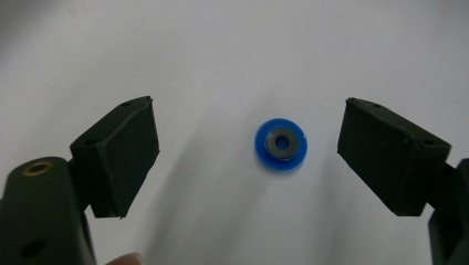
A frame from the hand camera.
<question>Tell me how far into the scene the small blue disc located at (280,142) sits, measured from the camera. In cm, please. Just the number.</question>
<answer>13.2</answer>
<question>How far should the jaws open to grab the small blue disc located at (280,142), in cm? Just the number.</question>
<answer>2.9</answer>
